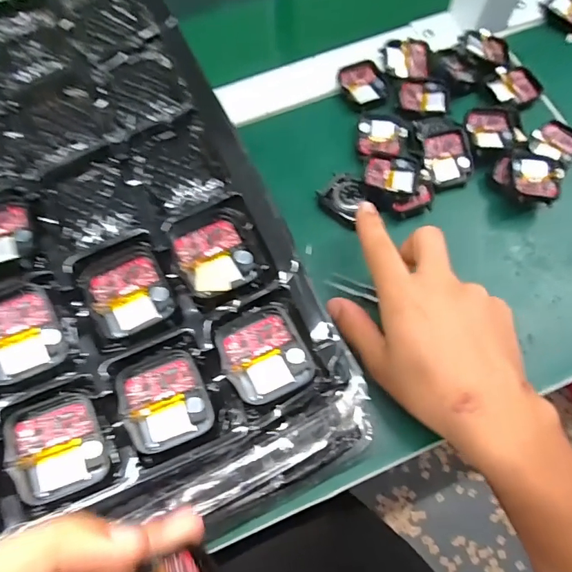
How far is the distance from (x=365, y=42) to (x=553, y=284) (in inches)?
10.40

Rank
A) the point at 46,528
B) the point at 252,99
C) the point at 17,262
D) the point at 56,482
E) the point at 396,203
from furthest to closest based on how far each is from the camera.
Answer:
the point at 252,99
the point at 396,203
the point at 17,262
the point at 56,482
the point at 46,528

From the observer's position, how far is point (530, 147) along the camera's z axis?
39.0cm

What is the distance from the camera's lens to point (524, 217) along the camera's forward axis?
0.371 meters

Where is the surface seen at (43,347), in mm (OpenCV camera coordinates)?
(-115, 31, 211)

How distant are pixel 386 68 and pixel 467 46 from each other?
7.5cm

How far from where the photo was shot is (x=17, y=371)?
0.677ft

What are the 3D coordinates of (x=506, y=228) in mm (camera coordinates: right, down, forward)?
(173, -42, 368)

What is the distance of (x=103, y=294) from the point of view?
223 mm

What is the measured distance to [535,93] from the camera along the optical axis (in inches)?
16.35

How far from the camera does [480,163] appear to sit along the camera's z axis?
37.6 cm

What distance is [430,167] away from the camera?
1.226 ft

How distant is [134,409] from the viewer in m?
0.200

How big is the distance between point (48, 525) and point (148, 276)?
0.427 feet

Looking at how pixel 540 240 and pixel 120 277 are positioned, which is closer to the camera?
pixel 120 277

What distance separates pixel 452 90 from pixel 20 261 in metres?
0.355

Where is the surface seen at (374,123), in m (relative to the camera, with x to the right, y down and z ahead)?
(0.072, -0.129, 0.399)

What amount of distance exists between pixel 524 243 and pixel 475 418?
6.92 inches

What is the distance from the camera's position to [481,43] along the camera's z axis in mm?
434

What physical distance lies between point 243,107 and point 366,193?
128mm

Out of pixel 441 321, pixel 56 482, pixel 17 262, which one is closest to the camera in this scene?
pixel 56 482

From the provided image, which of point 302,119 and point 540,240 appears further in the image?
point 302,119

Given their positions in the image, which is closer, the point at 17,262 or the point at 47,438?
the point at 47,438
